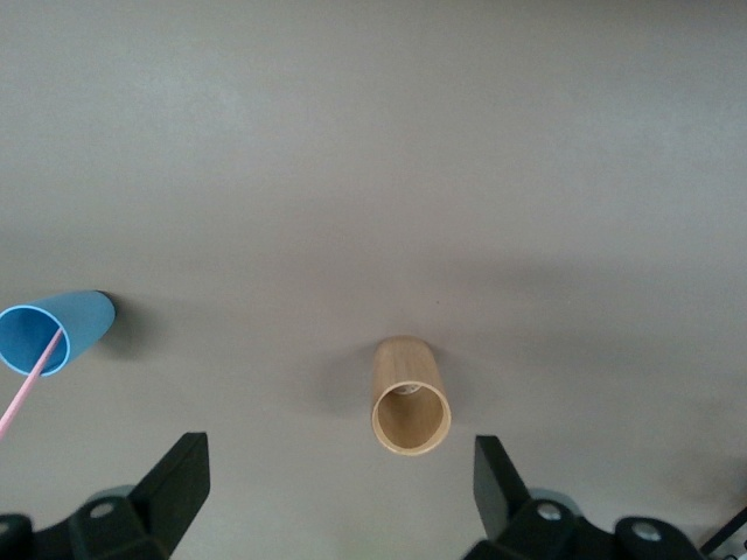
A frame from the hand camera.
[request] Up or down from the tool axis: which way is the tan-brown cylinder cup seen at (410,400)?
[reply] down
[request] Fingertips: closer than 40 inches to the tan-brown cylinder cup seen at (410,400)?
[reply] yes
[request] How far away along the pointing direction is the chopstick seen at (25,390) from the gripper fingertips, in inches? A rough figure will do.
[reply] ~11 inches
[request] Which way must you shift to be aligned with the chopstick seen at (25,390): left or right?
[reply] left
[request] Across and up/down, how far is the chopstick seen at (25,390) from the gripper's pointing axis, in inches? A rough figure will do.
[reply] left by 13 inches / down by 3 inches
